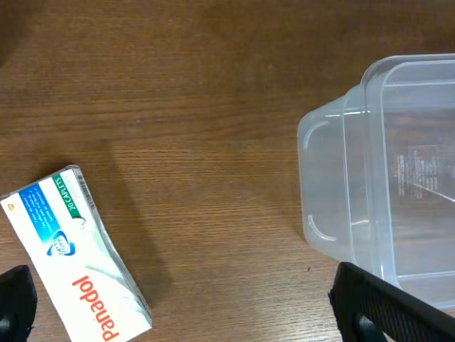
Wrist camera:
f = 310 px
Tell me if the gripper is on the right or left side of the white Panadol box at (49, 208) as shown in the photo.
Right.
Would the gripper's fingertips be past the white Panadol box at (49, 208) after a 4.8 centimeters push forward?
No.
